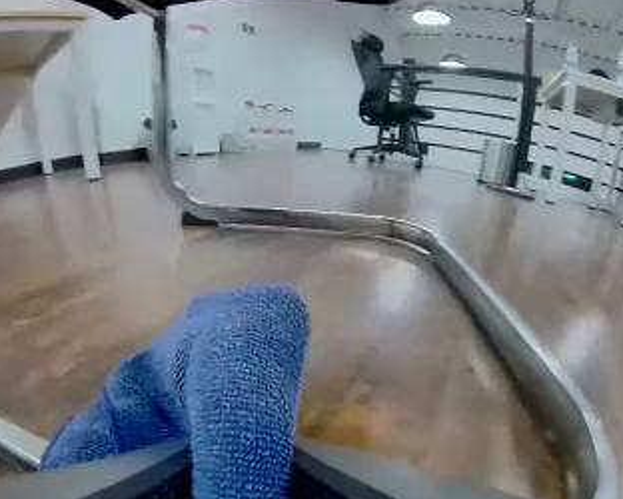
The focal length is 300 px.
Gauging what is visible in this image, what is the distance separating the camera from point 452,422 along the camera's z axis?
0.183 metres

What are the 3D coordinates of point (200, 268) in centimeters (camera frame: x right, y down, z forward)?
(-13.9, 2.2, 36.0)

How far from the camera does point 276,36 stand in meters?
3.318

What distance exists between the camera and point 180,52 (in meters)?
2.196

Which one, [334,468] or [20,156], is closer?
[334,468]

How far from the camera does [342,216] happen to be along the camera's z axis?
524 millimetres

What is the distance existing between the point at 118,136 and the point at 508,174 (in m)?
2.693

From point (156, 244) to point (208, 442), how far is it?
1.377 ft

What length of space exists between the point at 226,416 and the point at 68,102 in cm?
250.0

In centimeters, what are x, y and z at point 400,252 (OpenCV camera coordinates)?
(14.0, 0.3, 47.8)

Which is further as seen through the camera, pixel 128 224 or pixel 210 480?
pixel 128 224

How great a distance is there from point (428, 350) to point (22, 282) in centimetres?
47.5

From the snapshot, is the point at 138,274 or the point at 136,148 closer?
the point at 138,274

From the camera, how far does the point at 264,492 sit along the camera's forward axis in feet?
0.211

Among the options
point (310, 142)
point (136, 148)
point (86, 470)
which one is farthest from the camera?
point (310, 142)

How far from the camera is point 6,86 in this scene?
47.49 inches

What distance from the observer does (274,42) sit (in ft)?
10.819

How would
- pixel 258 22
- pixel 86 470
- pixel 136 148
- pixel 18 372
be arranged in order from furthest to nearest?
1. pixel 258 22
2. pixel 136 148
3. pixel 18 372
4. pixel 86 470

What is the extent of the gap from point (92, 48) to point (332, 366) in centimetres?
255.1

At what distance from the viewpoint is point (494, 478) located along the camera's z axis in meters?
0.143

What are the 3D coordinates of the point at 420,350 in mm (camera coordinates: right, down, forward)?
(97, 85, 253)

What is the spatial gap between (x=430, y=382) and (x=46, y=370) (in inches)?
11.88

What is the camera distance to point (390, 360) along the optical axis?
23.6 centimetres
